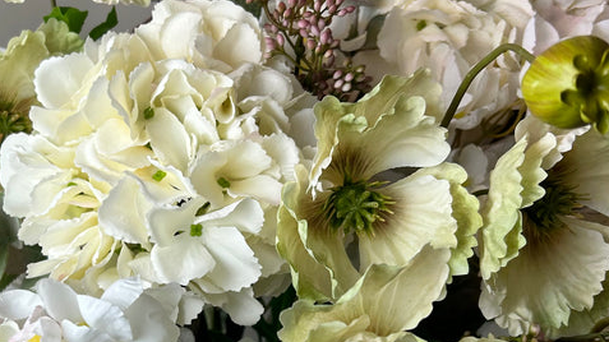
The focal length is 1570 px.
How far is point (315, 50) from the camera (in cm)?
75.5
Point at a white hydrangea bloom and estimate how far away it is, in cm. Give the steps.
Position in the image: (161, 158)
Edges: (55, 276), (259, 36)
Size in pixels = sqrt((259 - 55)**2 + (276 - 36)**2) = 315 px
Real size ~ 14.2 cm
Depth = focal length * real size / size in pixels = 1570 * 14.2 / 315 = 70.8 cm
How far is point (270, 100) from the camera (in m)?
0.72
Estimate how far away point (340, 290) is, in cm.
68.3
